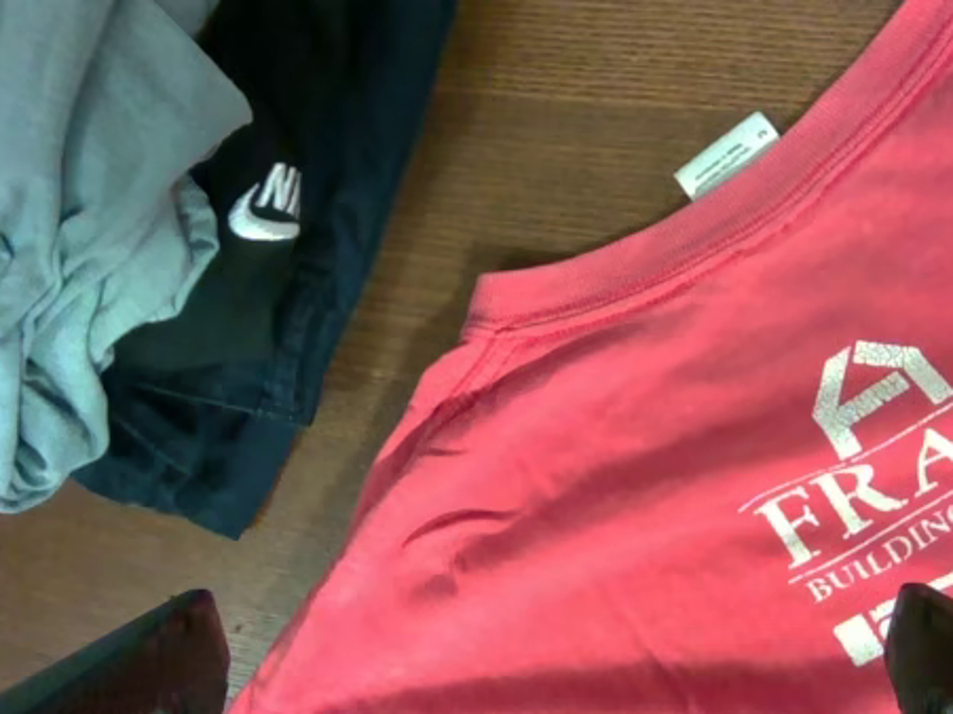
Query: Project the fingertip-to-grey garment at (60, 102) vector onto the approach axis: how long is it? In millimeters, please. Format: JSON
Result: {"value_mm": 107}
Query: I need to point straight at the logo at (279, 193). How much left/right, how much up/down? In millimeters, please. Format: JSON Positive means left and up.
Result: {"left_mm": 84, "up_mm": 32}
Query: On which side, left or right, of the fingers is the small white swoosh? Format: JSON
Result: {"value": "left"}
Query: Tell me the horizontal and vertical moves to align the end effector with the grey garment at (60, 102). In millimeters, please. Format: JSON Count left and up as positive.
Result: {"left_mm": 121, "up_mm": 60}
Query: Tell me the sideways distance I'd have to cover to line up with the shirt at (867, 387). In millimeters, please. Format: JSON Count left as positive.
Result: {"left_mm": -97}
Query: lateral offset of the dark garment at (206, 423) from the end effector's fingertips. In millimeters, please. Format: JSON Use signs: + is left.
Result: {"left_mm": 121}
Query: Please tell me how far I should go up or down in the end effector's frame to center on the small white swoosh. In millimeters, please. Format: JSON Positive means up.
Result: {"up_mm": 23}
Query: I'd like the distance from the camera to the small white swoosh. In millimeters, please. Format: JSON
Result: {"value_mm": 204}
